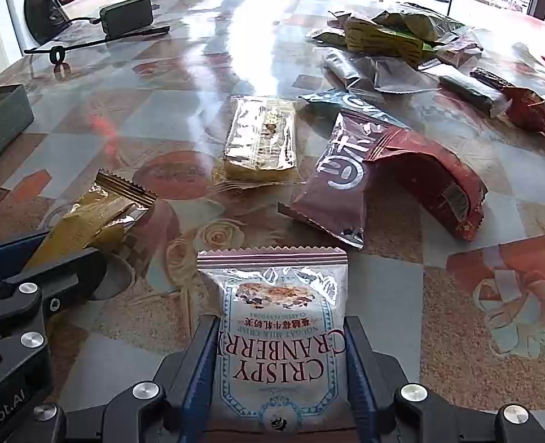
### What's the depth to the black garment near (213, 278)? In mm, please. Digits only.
not found

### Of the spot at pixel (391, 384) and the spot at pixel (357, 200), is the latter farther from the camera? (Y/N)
Y

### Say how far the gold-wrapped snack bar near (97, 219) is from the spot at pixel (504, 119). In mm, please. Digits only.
287

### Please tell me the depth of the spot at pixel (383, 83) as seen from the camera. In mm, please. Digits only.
216

